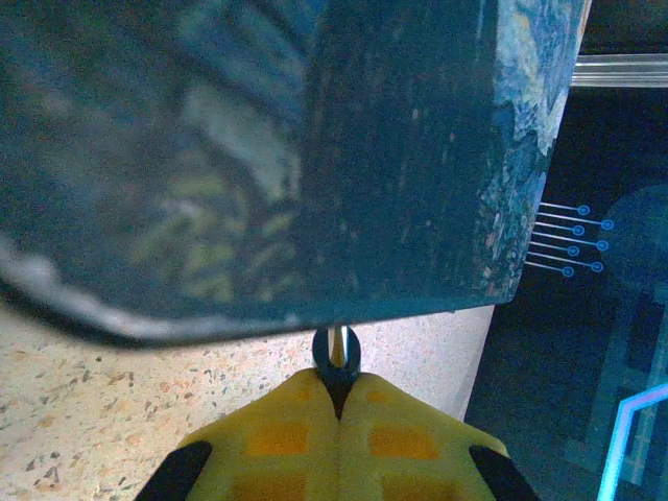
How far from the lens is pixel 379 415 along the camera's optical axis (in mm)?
71

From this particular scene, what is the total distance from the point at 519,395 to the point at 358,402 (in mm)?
696

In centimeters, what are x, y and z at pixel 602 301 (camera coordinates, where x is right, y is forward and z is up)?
(43.3, 64.8, -8.2)

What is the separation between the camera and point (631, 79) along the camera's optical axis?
0.685m

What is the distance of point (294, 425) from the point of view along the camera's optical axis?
68 mm

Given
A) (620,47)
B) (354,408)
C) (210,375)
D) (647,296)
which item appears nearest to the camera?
(354,408)

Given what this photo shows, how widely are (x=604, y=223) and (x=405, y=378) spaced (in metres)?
0.552

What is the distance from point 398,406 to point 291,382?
0.023m

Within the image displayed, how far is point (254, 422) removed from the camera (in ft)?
0.226

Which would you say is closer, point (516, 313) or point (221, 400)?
point (221, 400)

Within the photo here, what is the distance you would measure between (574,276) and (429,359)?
0.443 metres

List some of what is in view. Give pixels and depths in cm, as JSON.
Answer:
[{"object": "tiny dark blue-grey metal padlock", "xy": [336, 355], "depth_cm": 8.8}]

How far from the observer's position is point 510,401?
67.1cm

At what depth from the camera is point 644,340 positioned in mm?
611

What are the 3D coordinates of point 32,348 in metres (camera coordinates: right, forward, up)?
(-0.063, 0.084, -0.020)

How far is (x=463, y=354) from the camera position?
515 millimetres

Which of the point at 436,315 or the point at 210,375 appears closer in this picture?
the point at 210,375

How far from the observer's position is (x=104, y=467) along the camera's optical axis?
0.105 metres
